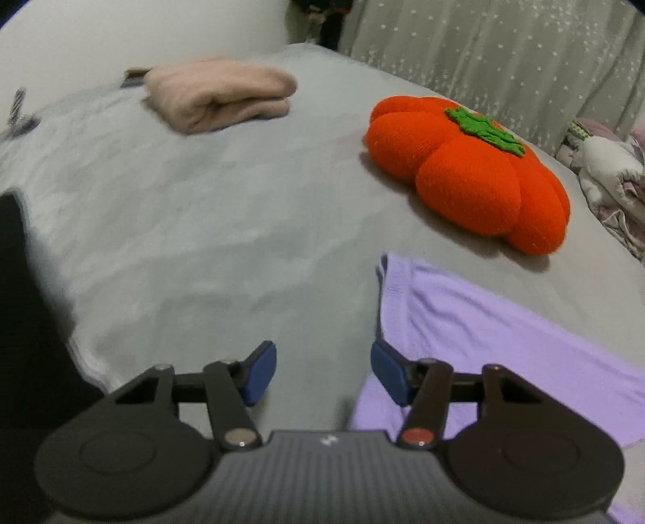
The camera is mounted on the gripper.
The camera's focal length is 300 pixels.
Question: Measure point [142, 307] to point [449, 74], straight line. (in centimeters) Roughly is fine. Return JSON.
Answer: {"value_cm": 236}

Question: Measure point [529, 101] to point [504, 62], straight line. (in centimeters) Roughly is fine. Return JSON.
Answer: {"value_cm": 33}

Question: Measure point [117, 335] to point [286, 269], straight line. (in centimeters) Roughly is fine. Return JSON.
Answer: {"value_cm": 15}

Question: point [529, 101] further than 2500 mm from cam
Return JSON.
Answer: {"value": false}

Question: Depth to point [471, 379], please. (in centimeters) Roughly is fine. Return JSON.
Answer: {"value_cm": 9}

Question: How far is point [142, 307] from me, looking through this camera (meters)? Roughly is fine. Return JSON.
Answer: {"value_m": 0.20}

